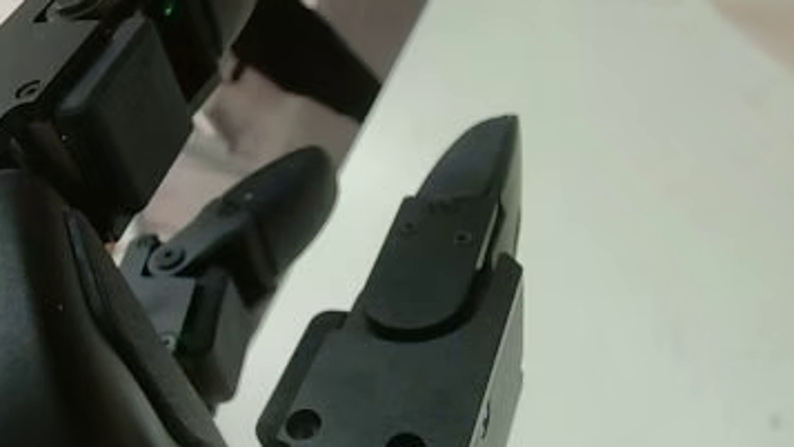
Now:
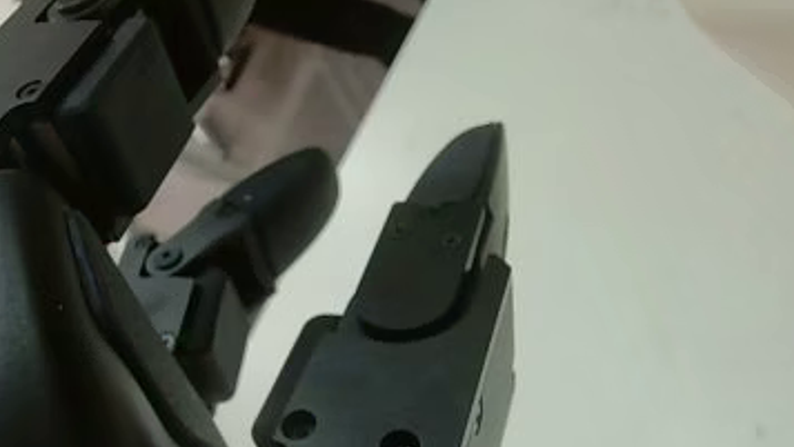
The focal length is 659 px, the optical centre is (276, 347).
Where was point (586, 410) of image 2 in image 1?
[597, 403]
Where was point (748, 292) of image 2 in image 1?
[762, 283]
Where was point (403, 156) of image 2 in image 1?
[408, 153]
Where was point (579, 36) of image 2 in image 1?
[588, 25]
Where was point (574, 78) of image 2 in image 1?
[584, 68]
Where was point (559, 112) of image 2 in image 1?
[568, 102]
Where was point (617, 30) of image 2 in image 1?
[627, 18]
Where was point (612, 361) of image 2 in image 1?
[624, 354]
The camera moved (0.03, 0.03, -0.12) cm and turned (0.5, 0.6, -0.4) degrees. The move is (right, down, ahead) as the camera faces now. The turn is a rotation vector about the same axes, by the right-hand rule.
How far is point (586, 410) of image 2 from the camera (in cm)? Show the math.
Match in image 1: (597, 403)
Lens distortion: small
With the camera's turn undone = (597, 403) rotated by (-0.5, -0.6, 0.4) degrees = (588, 411)
Parallax in x = 588 − 586 = 2 px, too small to triangulate
Estimated depth ≈ 29.0 cm
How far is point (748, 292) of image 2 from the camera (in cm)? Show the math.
Match in image 1: (762, 283)
Lens distortion: small
With the camera's turn undone = (762, 283) rotated by (-0.5, -0.6, 0.4) degrees = (751, 293)
Parallax in x = 751 − 748 = 3 px, too small to triangulate
Estimated depth ≈ 24.9 cm
